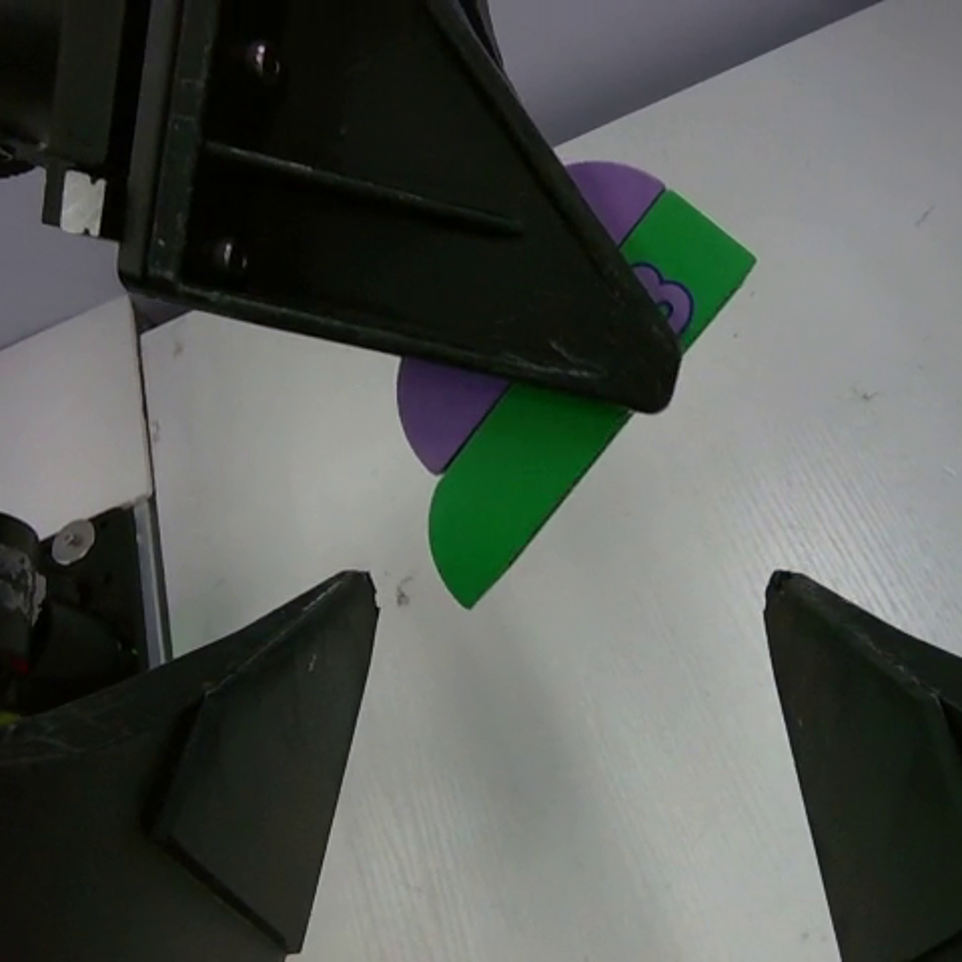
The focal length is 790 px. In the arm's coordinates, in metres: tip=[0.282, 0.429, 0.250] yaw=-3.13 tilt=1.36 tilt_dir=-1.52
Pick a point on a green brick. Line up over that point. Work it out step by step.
Green brick: pixel (536, 471)
Spot straight below the gripper: (674, 779)
Error right in the picture ≈ -0.003 m
Error up in the picture ≈ 0.016 m
Picture right, in the arm's axes = (cos(yaw), sin(yaw)) = (cos(-3.13), sin(-3.13)) = (-1.000, -0.012)
Picture up, in the arm's axes = (-sin(yaw), cos(yaw)) = (0.012, -1.000)
Move = error right · picture right + error up · picture up = -0.003 · (-1.000, -0.012) + 0.016 · (0.012, -1.000) = (0.003, -0.016) m
Goal = tip + move = (0.282, 0.429) + (0.003, -0.016) = (0.285, 0.413) m
Length of the move = √(0.003² + (-0.016)²) = 0.016 m
Lined up before the move (within 0.02 m)? 0.016 < 0.02, so yes
